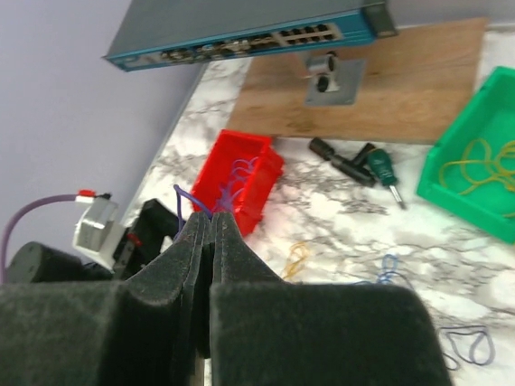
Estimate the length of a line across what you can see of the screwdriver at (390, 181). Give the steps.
Real size ≈ 10.8 cm
Endpoints: (368, 144), (405, 205)
Apparent size = sqrt((405 - 368)^2 + (205 - 144)^2) = 71 px
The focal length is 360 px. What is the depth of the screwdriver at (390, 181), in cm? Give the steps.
Depth = focal length * real size / apparent size = 360 * 10.8 / 71 = 54.8 cm
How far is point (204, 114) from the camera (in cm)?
84.5
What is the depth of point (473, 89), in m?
0.51
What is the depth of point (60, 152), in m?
0.76
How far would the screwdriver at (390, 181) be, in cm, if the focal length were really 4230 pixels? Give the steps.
Depth = focal length * real size / apparent size = 4230 * 10.8 / 71 = 643.4 cm
